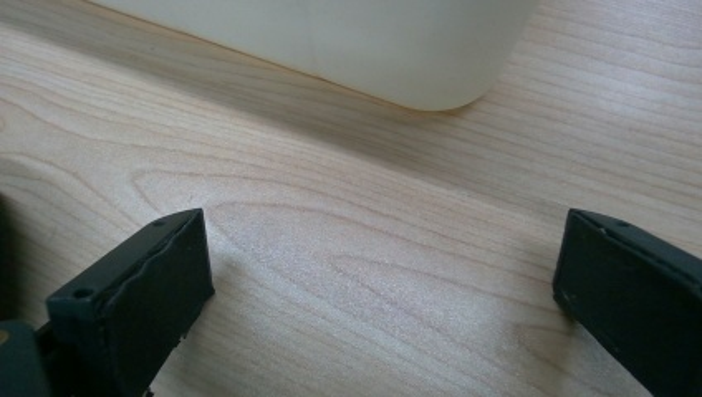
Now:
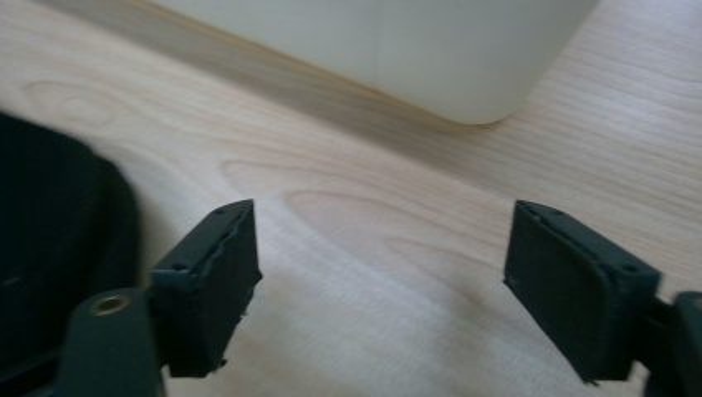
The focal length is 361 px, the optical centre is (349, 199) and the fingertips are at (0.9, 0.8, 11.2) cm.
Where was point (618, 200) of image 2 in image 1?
[615, 193]
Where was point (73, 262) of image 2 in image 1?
out of view
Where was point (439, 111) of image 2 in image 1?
[394, 97]
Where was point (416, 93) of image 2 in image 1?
[364, 77]
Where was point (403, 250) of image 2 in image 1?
[353, 270]
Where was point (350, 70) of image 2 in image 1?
[286, 55]
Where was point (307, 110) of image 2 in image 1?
[239, 105]
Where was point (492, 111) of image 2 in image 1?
[456, 93]
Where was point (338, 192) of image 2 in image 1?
[272, 202]
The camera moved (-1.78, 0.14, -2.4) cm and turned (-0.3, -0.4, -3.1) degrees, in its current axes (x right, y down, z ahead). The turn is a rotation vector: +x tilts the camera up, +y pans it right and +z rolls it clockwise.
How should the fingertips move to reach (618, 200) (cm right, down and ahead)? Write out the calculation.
In image 1: (615, 193)
Lens distortion: small
Without the rotation = (615, 193) rotated by (0.3, 0.4, 3.1) degrees = (619, 206)
Parallax in y = 206 - 200 = 6 px, too small to triangulate
Estimated depth: about 13.1 cm
Right of the camera: about 9.9 cm
Down from the camera: about 0.1 cm
From the fingertips = (right, down, depth) - fingertips = (9.9, 0.1, 13.1) - (0.9, 0.8, 11.2) = (9.0, -0.7, 1.9) cm
Would closing now pinch that exact spot? no
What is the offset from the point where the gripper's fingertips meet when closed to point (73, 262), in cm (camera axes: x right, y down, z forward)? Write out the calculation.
In image 1: out of view, so can't triangulate
Estimated depth: about 10.5 cm
Right of the camera = (x - centre x) * depth / focal length = (73 - 349) * 10.5 / 361 = -8.0 cm
Down from the camera = (y - centre y) * depth / focal length = (262 - 199) * 10.5 / 361 = 1.8 cm
From the fingertips = (right, down, depth) - fingertips = (-8.0, 1.8, 10.5) - (0.9, 0.8, 11.2) = (-8.9, 1.0, -0.7) cm
Would closing now pinch that exact spot? no
